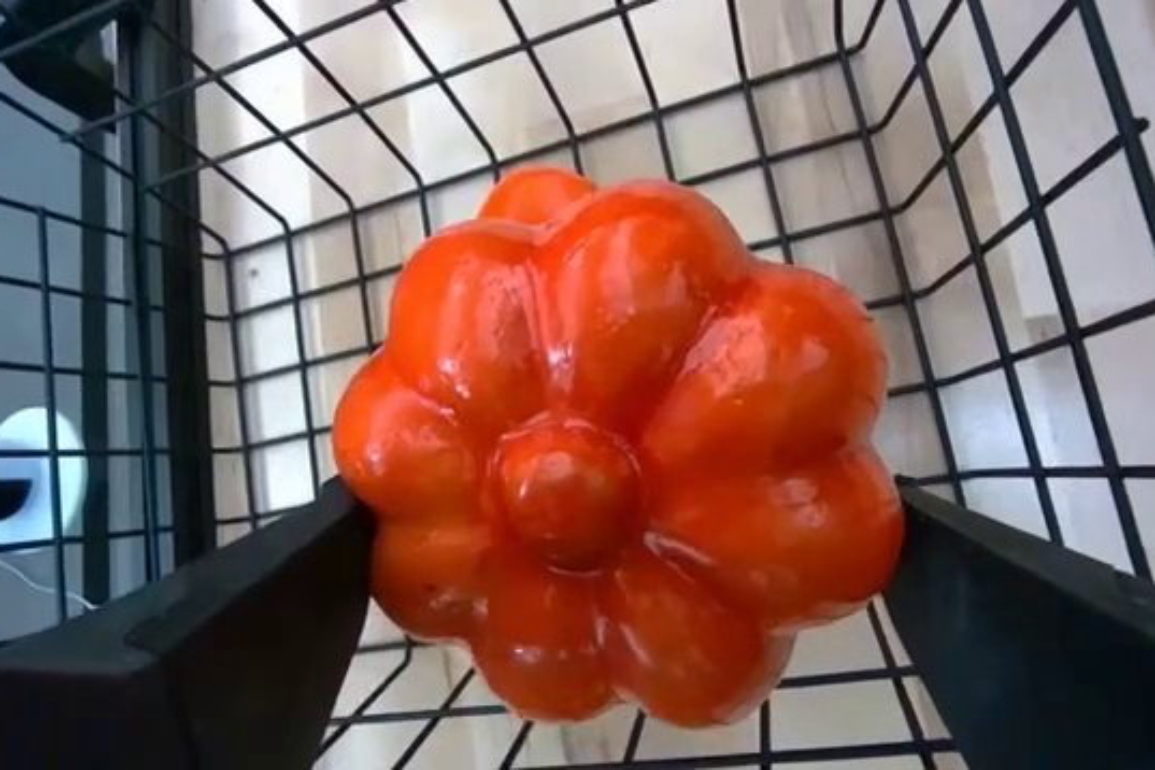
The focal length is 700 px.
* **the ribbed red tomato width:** 0.070 meters.
